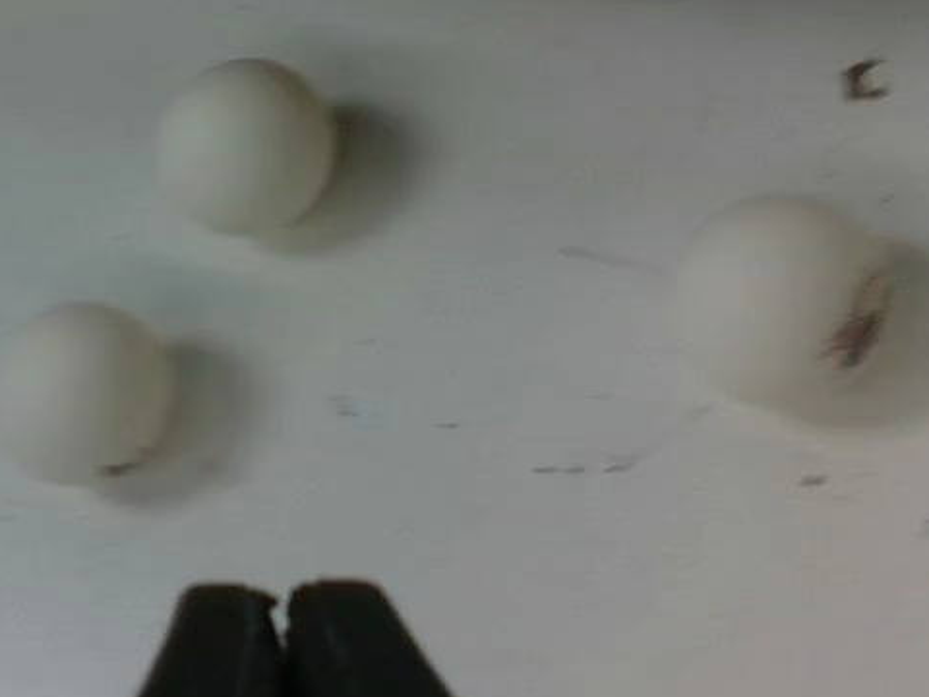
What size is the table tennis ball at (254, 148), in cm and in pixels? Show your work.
Physical size ≈ 4.0 cm
Edge pixels: (157, 148), (335, 148)
Size in the image = 335 - 157 = 178 px
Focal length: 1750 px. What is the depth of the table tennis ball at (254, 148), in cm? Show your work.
Distance from the camera = focal length × physical size / size in the image = 1750 × 4.0 / 178 = 39.3 cm
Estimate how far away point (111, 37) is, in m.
0.457
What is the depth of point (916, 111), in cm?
36.6
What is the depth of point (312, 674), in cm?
10.0
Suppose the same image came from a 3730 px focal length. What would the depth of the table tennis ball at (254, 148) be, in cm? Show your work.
Distance from the camera = focal length × physical size / size in the image = 3730 × 4.0 / 178 = 83.8 cm
